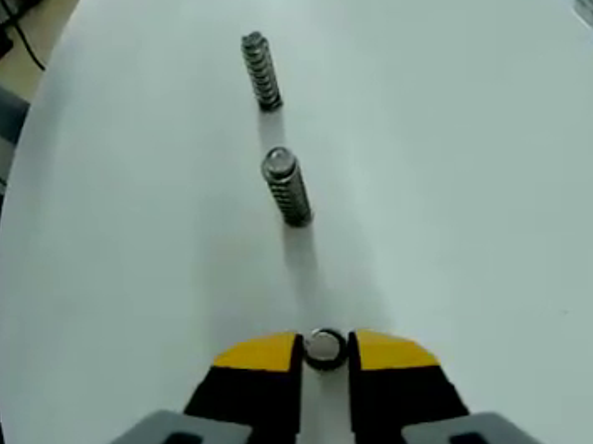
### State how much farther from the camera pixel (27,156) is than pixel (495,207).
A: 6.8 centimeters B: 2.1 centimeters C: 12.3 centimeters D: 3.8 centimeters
A

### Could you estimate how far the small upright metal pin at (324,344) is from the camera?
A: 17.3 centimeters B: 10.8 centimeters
B

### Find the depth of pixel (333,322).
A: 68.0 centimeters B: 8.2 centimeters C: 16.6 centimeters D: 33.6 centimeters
C

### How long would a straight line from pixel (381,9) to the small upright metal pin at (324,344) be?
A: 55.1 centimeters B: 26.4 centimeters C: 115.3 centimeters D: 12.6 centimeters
B

